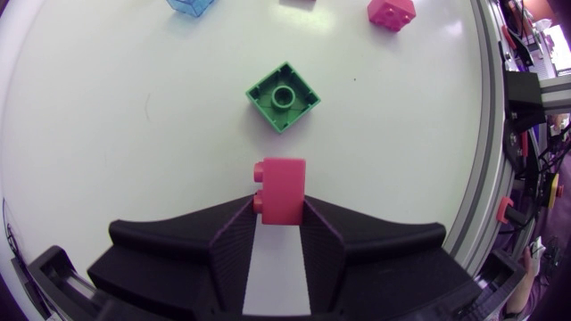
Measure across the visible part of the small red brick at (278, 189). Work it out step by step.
True span ~ 3.5 cm
Endpoints: (276, 225), (280, 158)
Apparent span = sqrt((280 - 276)**2 + (225 - 158)**2) = 67 px
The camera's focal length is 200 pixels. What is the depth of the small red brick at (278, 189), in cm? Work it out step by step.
Distance = focal length * true span / apparent span = 200 * 3.5 / 67 = 10.4 cm
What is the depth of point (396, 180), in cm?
13.9
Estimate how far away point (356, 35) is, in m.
0.137
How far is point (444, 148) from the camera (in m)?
0.141
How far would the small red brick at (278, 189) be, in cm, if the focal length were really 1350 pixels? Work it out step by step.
Distance = focal length * true span / apparent span = 1350 * 3.5 / 67 = 70.5 cm
